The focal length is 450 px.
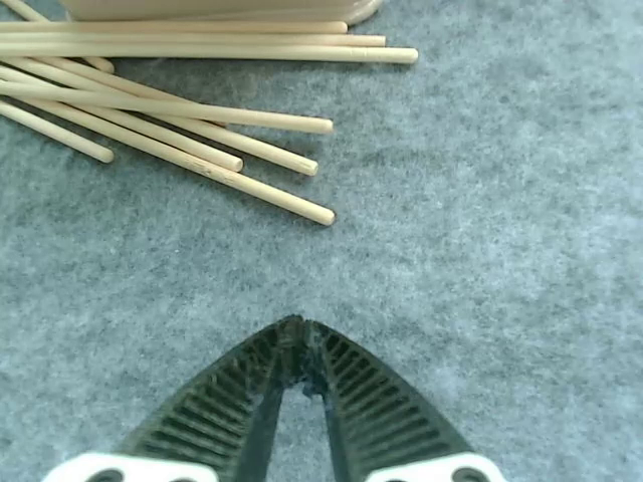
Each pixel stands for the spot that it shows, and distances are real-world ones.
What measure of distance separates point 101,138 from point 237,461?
0.507 feet

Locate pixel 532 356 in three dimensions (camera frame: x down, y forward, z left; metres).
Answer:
(0.035, 0.139, -0.061)

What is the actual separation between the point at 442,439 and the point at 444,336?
0.208 ft

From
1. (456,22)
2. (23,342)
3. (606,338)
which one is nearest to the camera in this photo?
(606,338)

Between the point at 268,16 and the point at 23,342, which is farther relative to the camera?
the point at 268,16

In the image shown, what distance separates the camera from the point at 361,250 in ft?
0.52

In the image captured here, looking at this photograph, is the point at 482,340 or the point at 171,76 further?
the point at 171,76

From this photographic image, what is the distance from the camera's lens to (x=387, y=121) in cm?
17.2

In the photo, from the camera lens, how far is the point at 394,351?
14.5cm

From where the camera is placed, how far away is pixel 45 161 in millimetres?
186

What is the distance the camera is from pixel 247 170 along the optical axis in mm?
174

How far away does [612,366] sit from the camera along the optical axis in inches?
5.35

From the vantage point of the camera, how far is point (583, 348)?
5.45 inches

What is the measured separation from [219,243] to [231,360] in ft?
0.22

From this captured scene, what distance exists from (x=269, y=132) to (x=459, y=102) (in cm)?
7.3

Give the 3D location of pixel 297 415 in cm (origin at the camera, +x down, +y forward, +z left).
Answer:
(5.4, 14.2, 1.1)

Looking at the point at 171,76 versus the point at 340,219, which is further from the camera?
the point at 171,76

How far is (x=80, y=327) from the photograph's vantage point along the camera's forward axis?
0.527ft

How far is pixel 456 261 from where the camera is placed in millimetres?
152

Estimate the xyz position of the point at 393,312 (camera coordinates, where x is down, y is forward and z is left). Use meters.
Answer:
(0.024, 0.149, -0.020)

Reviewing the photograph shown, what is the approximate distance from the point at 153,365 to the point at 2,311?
64 millimetres

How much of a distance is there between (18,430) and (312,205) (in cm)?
12.5

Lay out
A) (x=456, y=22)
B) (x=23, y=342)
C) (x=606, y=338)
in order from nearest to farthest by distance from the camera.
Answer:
(x=606, y=338) → (x=23, y=342) → (x=456, y=22)
